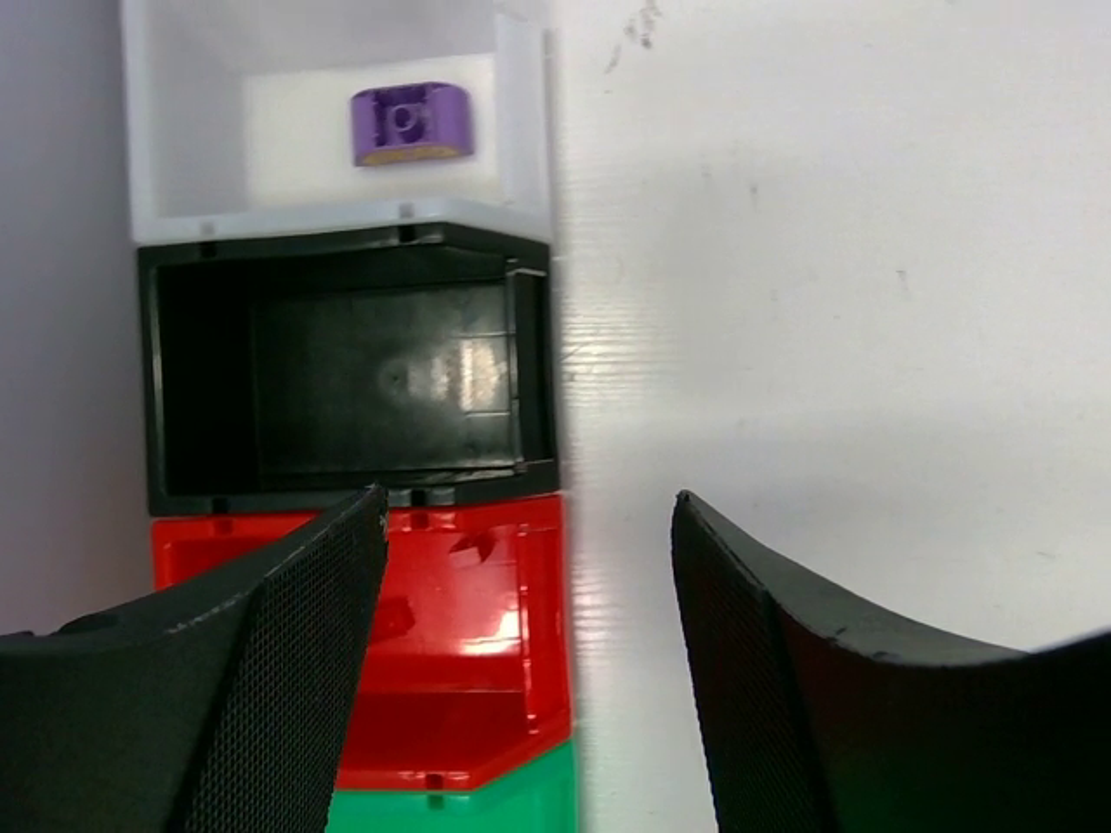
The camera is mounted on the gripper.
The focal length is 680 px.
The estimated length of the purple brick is 6.0 centimetres.
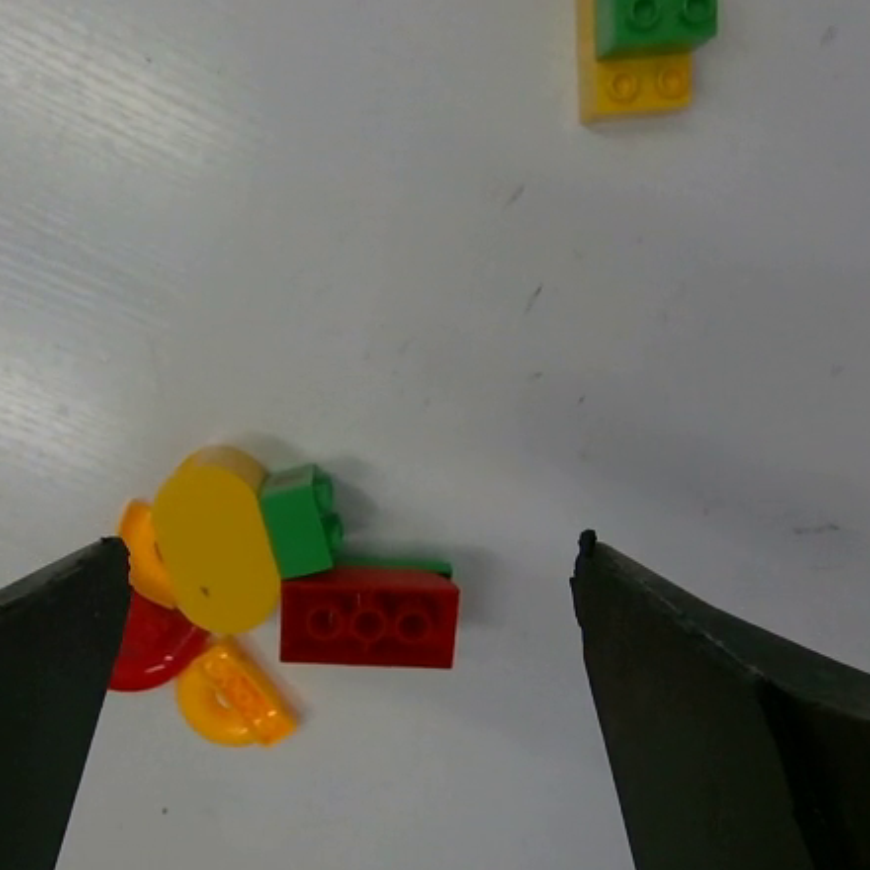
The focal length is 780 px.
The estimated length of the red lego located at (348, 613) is 6.3 centimetres.
